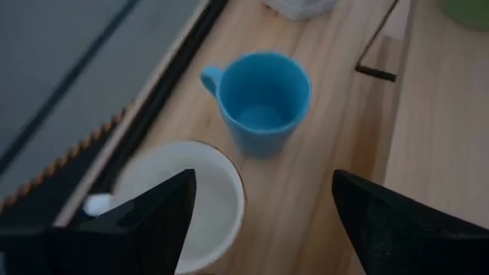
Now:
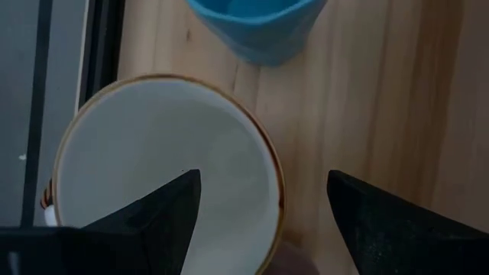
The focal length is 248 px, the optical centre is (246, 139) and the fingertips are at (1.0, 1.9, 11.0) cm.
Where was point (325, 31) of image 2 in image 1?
[294, 148]
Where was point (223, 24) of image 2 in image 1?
[236, 126]
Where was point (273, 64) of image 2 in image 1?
[259, 157]
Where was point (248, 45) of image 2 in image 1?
[246, 142]
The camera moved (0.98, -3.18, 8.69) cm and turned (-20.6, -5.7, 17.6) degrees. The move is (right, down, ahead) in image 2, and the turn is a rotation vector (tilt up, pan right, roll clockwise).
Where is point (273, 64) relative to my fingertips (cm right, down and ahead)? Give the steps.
Match in image 1: (259, 157)
Lens distortion: small
Without the rotation = (259, 157) rotated by (20.6, 5.7, -17.6) degrees = (276, 58)
Disparity in y = 58 - 64 = -6 px, too small to triangulate
Depth by eye ≈ 18.8 cm
Right of the camera = (x - centre x) * depth / focal length = (273 - 246) * 18.8 / 248 = 2.0 cm
Down from the camera = (y - centre y) * depth / focal length = (64 - 139) * 18.8 / 248 = -5.7 cm
Offset = (right, down, depth) - fingertips = (2.0, -5.7, 18.8) - (1.0, 1.9, 11.0) = (1.0, -7.6, 7.8) cm
Between the fingers? no
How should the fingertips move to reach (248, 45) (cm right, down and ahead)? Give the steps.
Match in image 1: (246, 142)
Lens distortion: small
Without the rotation = (246, 142) rotated by (20.6, 5.7, -17.6) degrees = (258, 46)
Disparity in x = 258 - 248 = 10 px
Pixels from centre = 258 - 246 = 12 px
Depth = (focal length * move right - pixels from centre * move ahead) / disparity = (248 * 0.98 - 12 * 8.69) / 10 = (243.04 - 104.28) / 10 = 138.76 / 10 = 13.9 cm
Right of the camera = (x - centre x) * depth / focal length = (248 - 246) * 13.9 / 248 = 0.1 cm
Down from the camera = (y - centre y) * depth / focal length = (45 - 139) * 13.9 / 248 = -5.3 cm
Offset = (right, down, depth) - fingertips = (0.1, -5.3, 13.9) - (1.0, 1.9, 11.0) = (-0.9, -7.2, 2.9) cm
Between the fingers? no
